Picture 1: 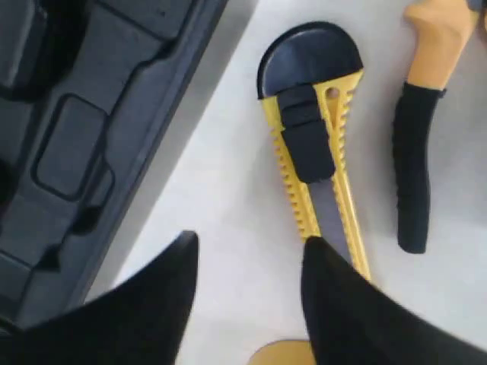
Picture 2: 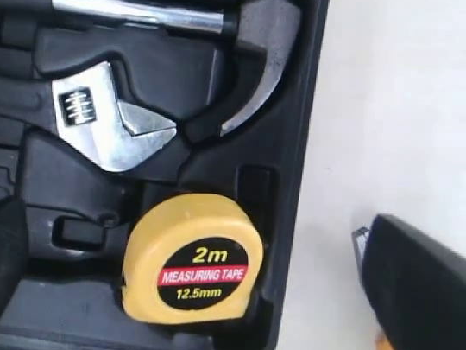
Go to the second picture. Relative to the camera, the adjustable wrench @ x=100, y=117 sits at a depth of 7.7 in.
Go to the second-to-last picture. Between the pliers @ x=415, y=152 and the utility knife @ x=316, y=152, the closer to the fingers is the utility knife.
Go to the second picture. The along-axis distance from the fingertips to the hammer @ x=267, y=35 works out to 3.8 in.
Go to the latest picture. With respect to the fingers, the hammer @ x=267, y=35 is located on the right.
